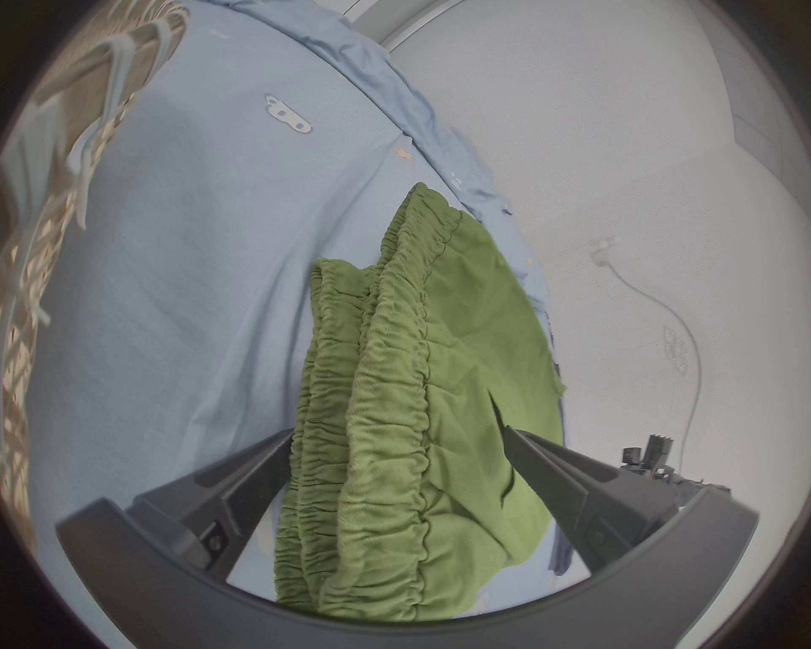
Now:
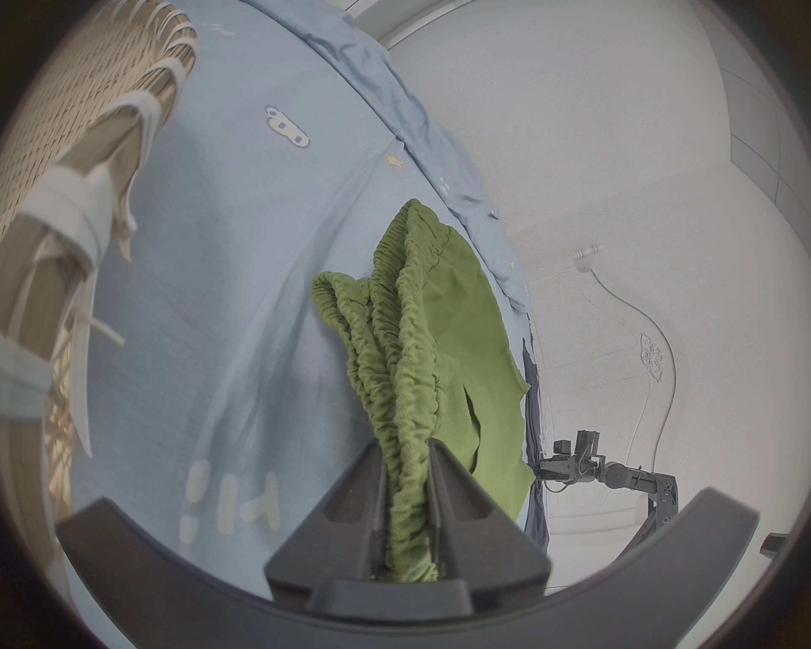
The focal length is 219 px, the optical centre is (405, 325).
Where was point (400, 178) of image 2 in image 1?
[410, 170]
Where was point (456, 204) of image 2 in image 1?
[469, 198]
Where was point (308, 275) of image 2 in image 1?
[307, 263]
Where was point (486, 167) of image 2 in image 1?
[495, 165]
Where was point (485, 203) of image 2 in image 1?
[498, 197]
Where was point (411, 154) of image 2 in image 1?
[419, 149]
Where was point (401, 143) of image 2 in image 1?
[408, 138]
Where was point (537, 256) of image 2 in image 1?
[553, 253]
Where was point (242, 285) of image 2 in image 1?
[228, 269]
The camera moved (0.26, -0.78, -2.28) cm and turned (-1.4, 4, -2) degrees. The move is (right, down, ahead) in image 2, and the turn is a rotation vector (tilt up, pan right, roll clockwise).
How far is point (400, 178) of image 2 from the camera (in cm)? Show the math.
In image 1: (410, 170)
Lens distortion: too large to triangulate
Depth ≈ 28.6 cm
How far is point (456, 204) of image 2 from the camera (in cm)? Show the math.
In image 1: (469, 198)
Lens distortion: too large to triangulate
Depth ≈ 45.3 cm
